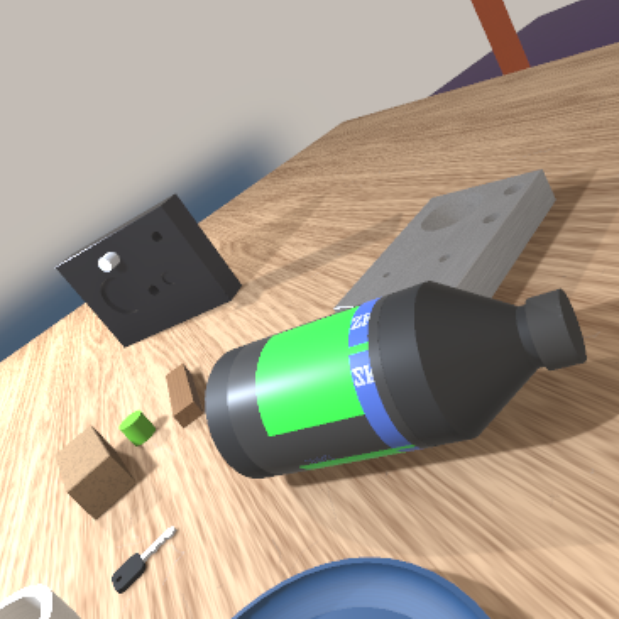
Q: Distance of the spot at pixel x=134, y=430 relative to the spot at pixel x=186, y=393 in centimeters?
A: 4.7
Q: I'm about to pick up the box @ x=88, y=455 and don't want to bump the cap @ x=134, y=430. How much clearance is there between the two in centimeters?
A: 1.3
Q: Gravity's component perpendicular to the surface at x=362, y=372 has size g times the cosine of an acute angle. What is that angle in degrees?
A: 49
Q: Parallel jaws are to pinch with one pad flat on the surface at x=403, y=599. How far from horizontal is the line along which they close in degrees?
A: 65
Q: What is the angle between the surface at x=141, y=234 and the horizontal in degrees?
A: 90
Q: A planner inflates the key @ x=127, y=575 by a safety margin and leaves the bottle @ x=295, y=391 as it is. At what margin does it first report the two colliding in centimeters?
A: 6.4
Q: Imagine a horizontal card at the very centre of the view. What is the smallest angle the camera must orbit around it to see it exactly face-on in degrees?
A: 69
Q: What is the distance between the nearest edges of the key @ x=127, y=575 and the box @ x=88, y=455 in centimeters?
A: 7.4
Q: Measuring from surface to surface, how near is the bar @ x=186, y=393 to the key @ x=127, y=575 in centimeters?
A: 10.7
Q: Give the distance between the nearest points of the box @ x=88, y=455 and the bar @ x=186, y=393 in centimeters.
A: 4.6
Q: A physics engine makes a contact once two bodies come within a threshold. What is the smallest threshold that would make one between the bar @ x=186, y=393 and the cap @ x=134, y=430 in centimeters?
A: 2.2
